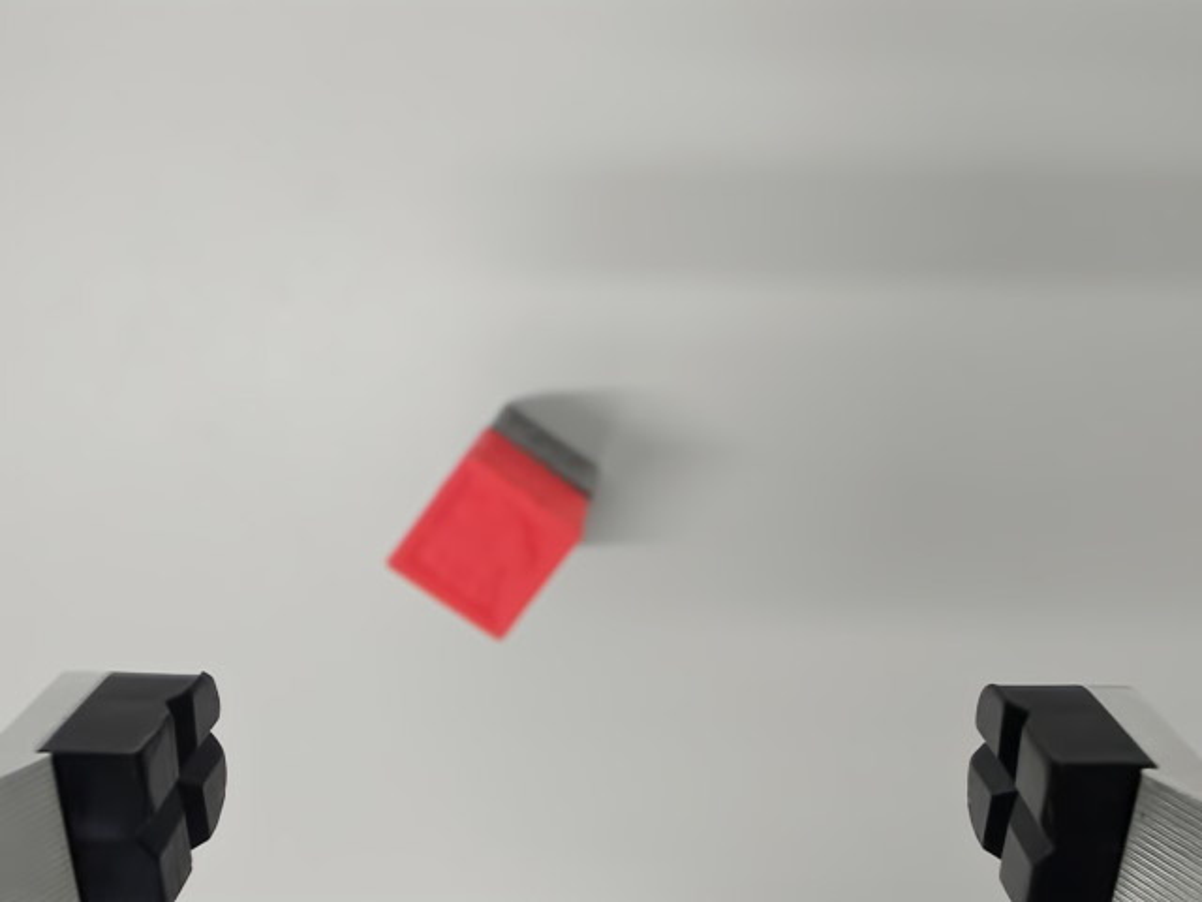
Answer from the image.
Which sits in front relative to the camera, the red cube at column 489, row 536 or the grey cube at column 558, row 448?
The red cube
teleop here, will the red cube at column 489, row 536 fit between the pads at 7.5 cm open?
Yes
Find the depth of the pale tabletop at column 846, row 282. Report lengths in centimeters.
Around 44.2 cm
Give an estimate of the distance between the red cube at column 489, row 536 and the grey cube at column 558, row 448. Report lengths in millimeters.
Around 96 mm
